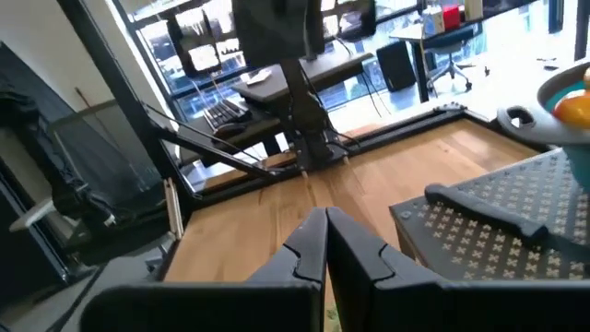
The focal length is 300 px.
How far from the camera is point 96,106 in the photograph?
169.8 cm

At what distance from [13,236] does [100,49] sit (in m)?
2.358

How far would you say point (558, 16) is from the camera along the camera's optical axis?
3425 mm

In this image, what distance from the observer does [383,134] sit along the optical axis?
30.55 inches

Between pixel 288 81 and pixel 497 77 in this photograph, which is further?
pixel 497 77

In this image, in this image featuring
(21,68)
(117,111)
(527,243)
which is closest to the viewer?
(527,243)

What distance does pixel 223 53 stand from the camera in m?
0.260

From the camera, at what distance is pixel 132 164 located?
1854mm

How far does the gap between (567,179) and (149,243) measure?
163.2 centimetres

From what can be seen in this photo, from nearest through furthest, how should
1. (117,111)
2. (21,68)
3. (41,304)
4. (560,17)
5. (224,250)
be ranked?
1. (224,250)
2. (117,111)
3. (41,304)
4. (21,68)
5. (560,17)

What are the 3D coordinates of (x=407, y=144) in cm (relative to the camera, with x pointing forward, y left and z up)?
(70.9, -25.3, 5.2)

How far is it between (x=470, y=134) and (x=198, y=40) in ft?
2.007

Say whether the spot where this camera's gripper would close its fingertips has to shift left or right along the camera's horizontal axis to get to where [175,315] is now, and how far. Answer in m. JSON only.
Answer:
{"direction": "left", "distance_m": 0.025}

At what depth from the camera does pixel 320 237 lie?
7.9 centimetres

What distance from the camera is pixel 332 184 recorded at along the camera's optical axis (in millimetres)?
662

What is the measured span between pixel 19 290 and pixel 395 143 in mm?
2929

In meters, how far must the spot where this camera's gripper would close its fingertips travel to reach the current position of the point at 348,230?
0.025

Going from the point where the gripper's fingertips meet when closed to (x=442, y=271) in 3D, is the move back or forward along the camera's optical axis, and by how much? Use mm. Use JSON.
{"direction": "forward", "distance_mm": 118}

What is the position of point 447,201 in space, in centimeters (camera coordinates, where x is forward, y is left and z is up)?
(28.4, -13.9, -3.4)

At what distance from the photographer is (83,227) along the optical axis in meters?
1.555

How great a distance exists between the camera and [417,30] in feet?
7.979

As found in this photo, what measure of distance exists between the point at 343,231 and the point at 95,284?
2.761m

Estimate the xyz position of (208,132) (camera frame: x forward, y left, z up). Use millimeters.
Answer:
(1113, 344, 126)

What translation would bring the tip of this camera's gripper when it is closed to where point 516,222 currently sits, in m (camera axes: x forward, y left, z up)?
(0.120, -0.156, -0.025)

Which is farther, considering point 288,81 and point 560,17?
point 560,17

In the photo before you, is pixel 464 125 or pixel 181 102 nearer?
pixel 464 125

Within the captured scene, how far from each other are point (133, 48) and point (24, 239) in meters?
2.031
